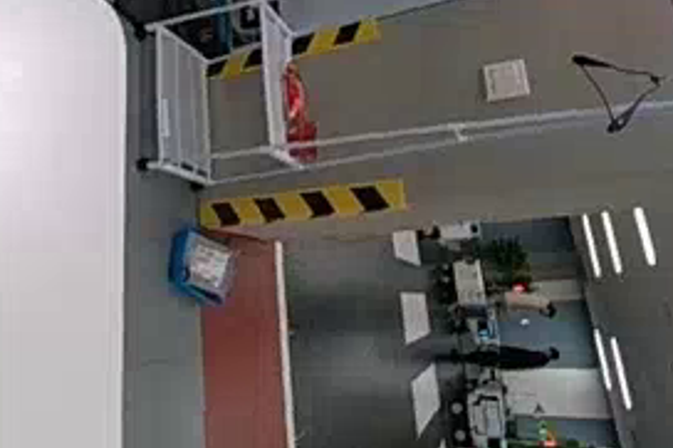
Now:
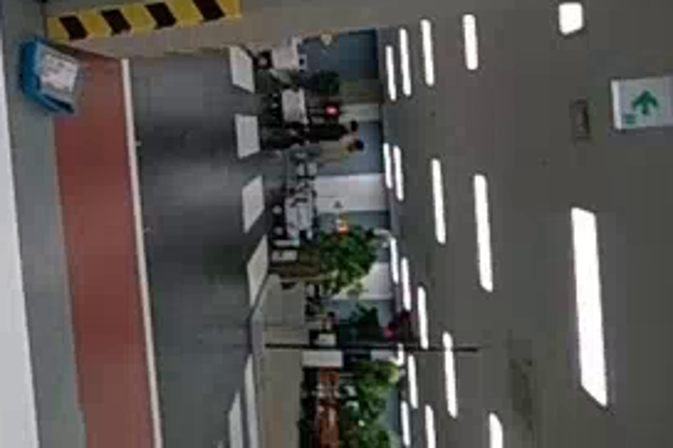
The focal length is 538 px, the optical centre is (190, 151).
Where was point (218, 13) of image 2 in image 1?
[381, 204]
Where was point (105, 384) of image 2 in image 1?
out of view
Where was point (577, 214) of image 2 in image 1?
out of view
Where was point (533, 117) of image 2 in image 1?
out of view
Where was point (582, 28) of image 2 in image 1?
out of view
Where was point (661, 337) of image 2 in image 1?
out of view
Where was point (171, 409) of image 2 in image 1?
out of view
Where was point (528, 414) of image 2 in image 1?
out of view
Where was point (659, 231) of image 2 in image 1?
out of view
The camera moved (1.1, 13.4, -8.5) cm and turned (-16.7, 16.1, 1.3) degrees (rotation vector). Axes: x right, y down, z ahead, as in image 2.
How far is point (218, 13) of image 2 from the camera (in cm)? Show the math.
Match in image 1: (381, 204)
Lens distortion: small
With the camera's turn undone = (381, 204) rotated by (16.7, -16.1, -1.3) degrees = (222, 44)
Disparity in y = 44 - 13 = 31 px
Pixels from centre = 44 - 151 = -107 px
Depth = (focal length * move down - pixels from centre * move ahead) / disparity = (538 * 13.4 - (-107) * (-8.5)) / 31 = (7209.2 - 909.5) / 31 = 6299.7 / 31 = 203.2 cm
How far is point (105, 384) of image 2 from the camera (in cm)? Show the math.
Match in image 1: out of view, so can't triangulate
Depth ≈ 258.0 cm
